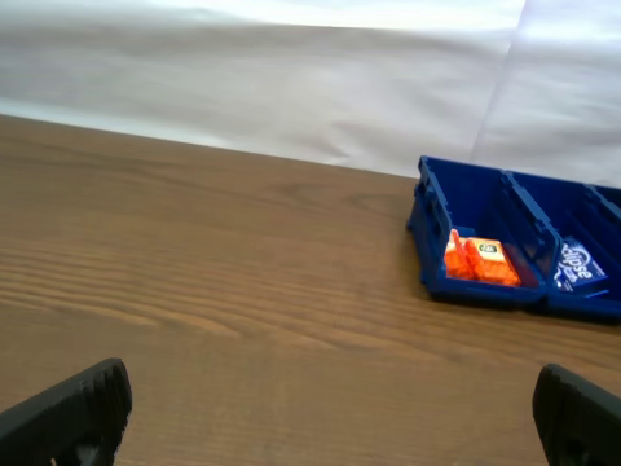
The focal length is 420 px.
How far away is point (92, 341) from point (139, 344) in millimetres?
32

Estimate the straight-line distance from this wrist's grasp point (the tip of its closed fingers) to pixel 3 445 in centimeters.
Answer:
6.0

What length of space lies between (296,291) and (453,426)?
0.537 feet

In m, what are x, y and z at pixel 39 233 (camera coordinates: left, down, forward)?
(0.250, 0.001, 0.392)

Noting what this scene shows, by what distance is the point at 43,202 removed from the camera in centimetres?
43.5

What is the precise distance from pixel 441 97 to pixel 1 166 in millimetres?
539

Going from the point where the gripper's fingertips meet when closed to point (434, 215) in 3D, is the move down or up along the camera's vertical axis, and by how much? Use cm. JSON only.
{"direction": "up", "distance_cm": 5.3}

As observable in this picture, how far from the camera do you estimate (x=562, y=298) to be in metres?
0.360

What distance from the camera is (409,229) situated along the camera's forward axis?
0.490 m

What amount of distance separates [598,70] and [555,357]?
391 millimetres

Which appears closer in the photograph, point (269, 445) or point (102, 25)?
point (269, 445)

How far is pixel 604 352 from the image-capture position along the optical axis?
35.6cm

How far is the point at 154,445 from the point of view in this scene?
9.54 inches

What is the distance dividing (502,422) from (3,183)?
52.6 centimetres

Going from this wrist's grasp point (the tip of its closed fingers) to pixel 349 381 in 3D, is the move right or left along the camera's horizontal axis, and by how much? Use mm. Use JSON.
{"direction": "right", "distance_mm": 25}

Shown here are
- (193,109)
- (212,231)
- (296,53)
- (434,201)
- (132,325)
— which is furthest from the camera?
(193,109)

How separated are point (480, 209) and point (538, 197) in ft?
0.231

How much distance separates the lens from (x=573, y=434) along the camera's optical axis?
75mm

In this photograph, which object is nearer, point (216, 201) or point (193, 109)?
point (216, 201)

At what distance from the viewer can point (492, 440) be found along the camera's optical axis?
27.2 centimetres

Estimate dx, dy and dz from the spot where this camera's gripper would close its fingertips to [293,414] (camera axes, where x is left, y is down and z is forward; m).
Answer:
(0.014, 0.081, 0.174)

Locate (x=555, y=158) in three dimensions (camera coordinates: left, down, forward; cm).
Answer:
(-34.9, -10.6, 58.3)

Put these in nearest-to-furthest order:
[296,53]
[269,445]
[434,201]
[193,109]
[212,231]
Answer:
1. [269,445]
2. [434,201]
3. [212,231]
4. [296,53]
5. [193,109]

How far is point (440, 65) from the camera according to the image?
526mm

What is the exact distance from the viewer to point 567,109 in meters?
0.546

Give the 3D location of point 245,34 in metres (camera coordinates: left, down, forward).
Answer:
(0.082, -0.251, 0.532)

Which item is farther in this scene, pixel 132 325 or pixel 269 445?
pixel 132 325
